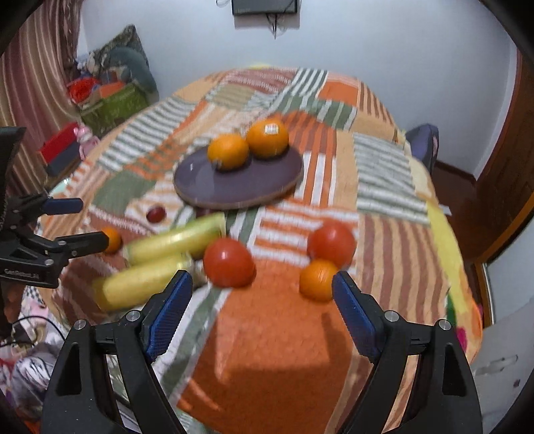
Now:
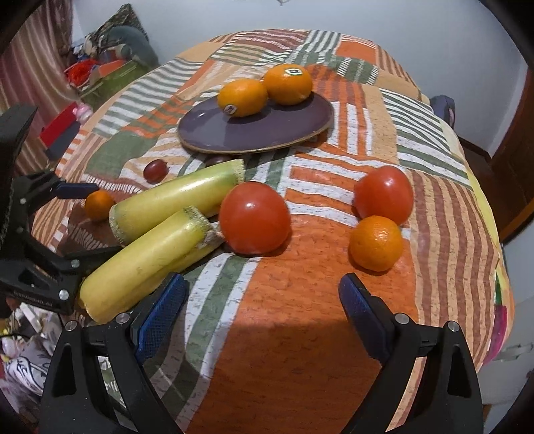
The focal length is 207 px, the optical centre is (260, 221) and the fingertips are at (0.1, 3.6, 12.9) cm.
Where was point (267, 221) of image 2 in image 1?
[237, 267]
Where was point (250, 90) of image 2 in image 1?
[234, 146]
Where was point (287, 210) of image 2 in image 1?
[252, 258]
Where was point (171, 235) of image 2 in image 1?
[169, 269]
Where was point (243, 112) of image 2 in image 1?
[228, 166]
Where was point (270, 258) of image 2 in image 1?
[239, 288]
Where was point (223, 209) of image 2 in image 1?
[206, 257]
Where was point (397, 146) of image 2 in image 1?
[358, 194]
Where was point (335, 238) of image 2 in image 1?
[289, 275]
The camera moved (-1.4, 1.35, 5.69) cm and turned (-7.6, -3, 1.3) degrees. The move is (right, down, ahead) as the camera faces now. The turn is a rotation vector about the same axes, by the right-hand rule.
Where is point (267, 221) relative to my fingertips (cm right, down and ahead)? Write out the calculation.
Match in image 1: (237, 267)
Lens distortion: too large to triangulate
Estimated depth ≈ 11.6 cm
Right of the camera = (x − centre x) × depth ÷ focal length = (267 − 260) × 11.6 ÷ 207 = 0.4 cm
Down from the camera = (y − centre y) × depth ÷ focal length = (221 − 221) × 11.6 ÷ 207 = 0.0 cm
Offset = (right, down, depth) − fingertips = (0.4, 0.0, 11.6) − (0.1, 3.6, 12.9) = (0.3, -3.6, -1.3) cm
Would the fingertips close on that exact spot? no
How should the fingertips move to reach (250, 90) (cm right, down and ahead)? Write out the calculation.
Match in image 1: (234, 146)
Lens distortion: too large to triangulate
Estimated depth ≈ 20.7 cm
Right of the camera ≈ -1.3 cm
Down from the camera ≈ -15.4 cm
Offset = (right, down, depth) − fingertips = (-1.3, -15.4, 20.7) − (0.1, 3.6, 12.9) = (-1.4, -19.0, 7.8) cm
Would the fingertips close on that exact spot? no
